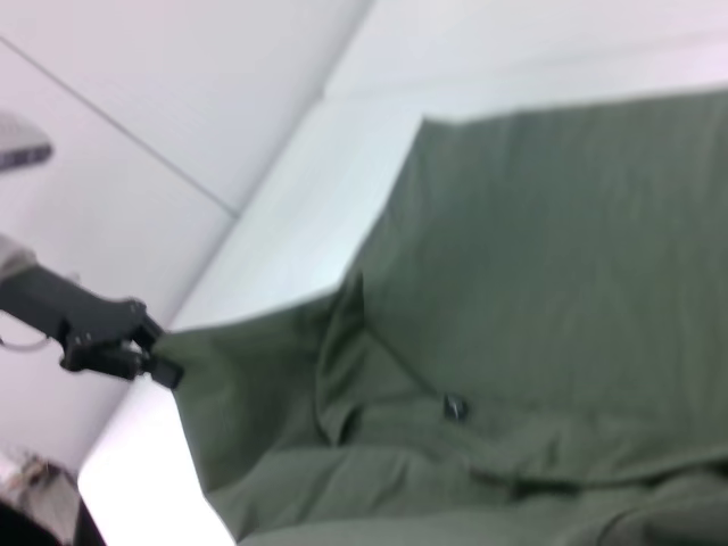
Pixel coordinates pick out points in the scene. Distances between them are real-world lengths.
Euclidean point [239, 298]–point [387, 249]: 26.5 cm
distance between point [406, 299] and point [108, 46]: 54.2 cm
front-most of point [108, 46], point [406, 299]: point [406, 299]
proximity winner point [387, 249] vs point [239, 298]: point [387, 249]
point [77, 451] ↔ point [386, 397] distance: 57.7 cm
